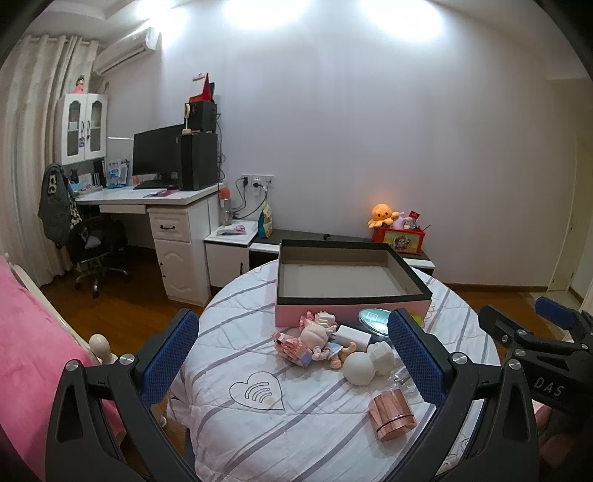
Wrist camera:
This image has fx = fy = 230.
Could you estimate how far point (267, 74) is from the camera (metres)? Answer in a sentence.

Point (267, 74) lies at roughly 1.255 m from the camera.

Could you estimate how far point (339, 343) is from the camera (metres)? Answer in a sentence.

Point (339, 343) lies at roughly 0.301 m from the camera.

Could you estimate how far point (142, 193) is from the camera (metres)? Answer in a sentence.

Point (142, 193) lies at roughly 1.266 m from the camera.

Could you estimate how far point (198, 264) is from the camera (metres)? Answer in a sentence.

Point (198, 264) lies at roughly 1.309 m from the camera.

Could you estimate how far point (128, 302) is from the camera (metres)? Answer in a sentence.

Point (128, 302) lies at roughly 1.312 m from the camera.

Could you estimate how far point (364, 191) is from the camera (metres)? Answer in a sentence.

Point (364, 191) lies at roughly 1.476 m from the camera.

